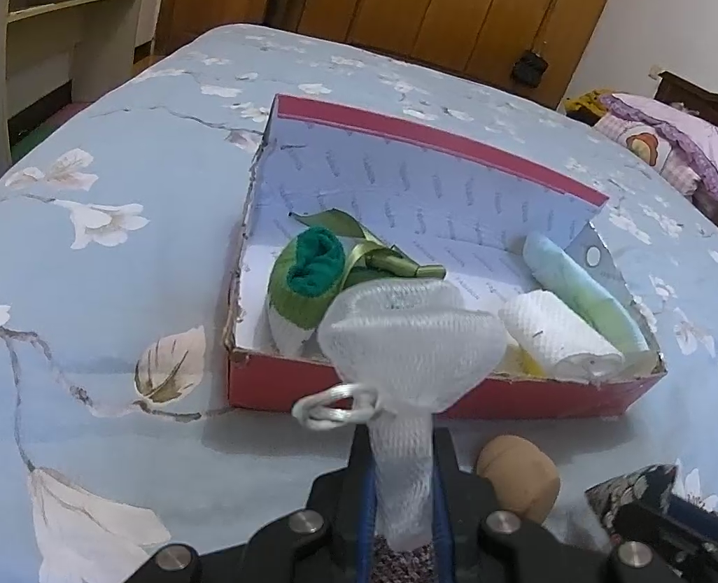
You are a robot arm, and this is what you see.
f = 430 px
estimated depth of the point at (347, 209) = 0.321 meters
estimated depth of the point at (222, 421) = 0.190 meters
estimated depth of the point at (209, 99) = 0.499 meters
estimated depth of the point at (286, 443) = 0.191 meters
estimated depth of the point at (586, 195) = 0.312 meters
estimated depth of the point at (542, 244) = 0.317 meters
